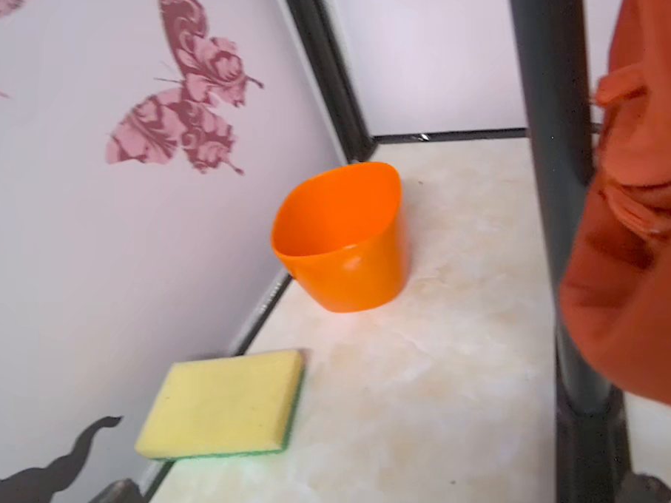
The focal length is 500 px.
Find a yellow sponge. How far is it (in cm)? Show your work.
Location: (225, 403)
Endpoints: (217, 359), (224, 456)
Span in the image = √((224 − 217)² + (456 − 359)²) = 97 px
True span ≈ 7.2 cm
Distance = focal length × true span / span in the image = 500 × 7.2 / 97 = 37.1 cm
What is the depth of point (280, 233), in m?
0.417
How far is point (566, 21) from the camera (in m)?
0.155
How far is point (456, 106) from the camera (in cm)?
59.0
